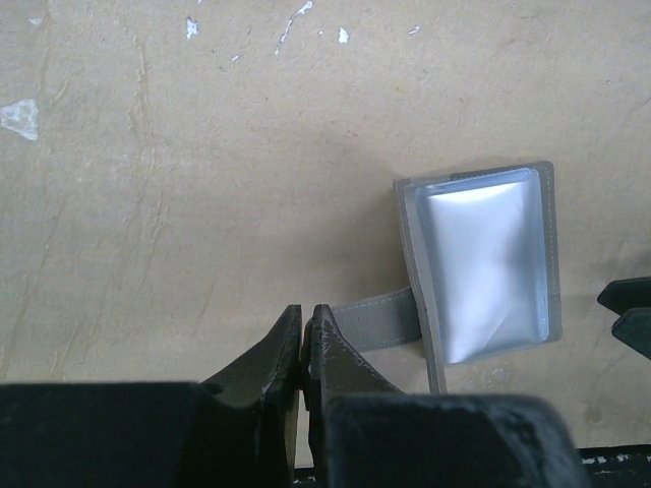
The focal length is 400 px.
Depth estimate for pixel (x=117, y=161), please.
About 0.183 m
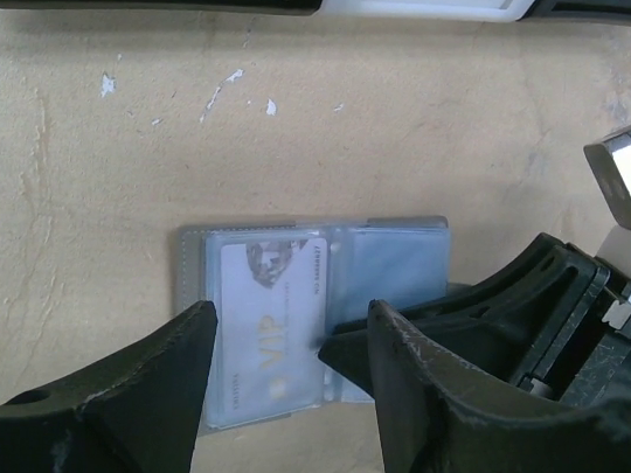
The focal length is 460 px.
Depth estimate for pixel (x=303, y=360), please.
About 0.233 m
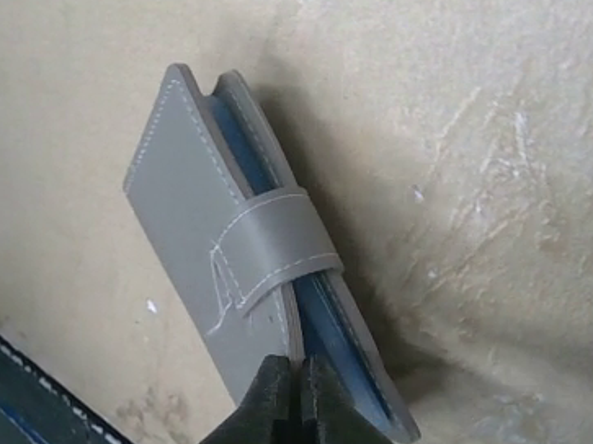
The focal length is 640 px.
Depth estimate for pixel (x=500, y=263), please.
About 0.143 m
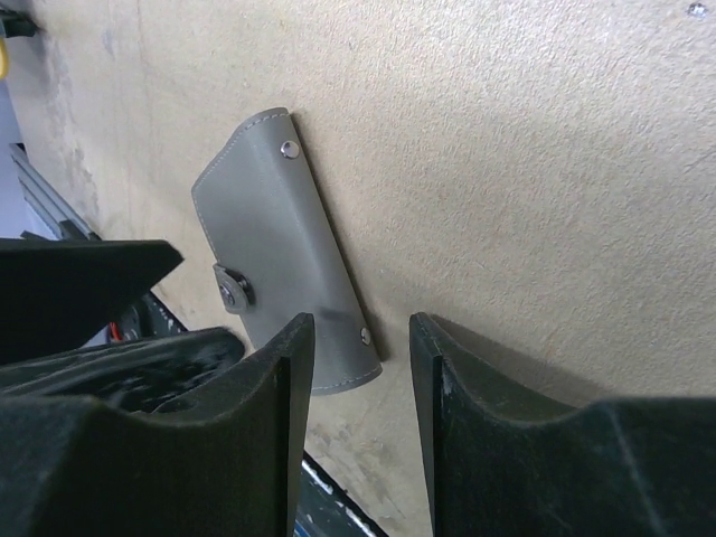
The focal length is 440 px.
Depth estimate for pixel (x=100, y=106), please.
About 0.307 m
